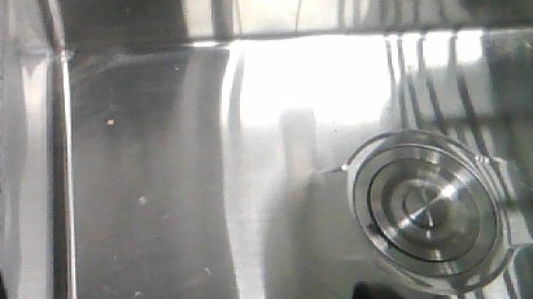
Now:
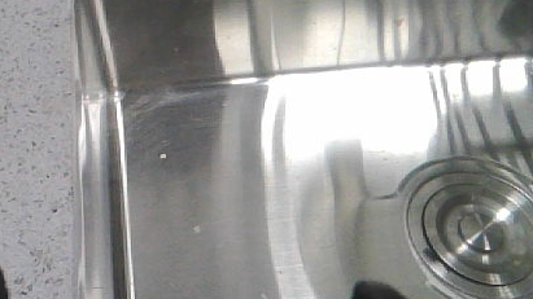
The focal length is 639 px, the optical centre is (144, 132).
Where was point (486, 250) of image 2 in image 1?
[429, 226]
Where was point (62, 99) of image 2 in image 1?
out of view
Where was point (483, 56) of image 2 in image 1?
[440, 27]
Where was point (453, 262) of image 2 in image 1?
[395, 237]
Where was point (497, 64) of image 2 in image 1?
[454, 35]
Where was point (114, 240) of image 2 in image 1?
[56, 211]
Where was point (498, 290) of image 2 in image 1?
[438, 266]
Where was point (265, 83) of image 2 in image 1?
[224, 47]
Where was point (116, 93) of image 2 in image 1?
[62, 53]
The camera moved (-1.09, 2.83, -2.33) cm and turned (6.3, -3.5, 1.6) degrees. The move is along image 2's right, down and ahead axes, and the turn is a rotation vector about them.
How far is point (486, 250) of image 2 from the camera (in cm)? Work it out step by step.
Match in image 1: (429, 226)
Lens distortion: small
Without the rotation = (429, 226) rotated by (-6.3, 3.5, -1.6) degrees = (488, 294)
Shift in y = 294 - 250 = 44 px
Pixels from centre = 294 - 132 = 162 px
Depth = (focal length * move down - pixels from centre * move ahead) / shift = (639 * 2.83 - 162 * (-2.33)) / 44 = (1808.37 - (-377.46)) / 44 = 2185.83 / 44 = 49.7 cm
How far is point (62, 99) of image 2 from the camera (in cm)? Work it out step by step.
Match in image 1: out of view, so can't triangulate
Estimated depth ~ 32.4 cm
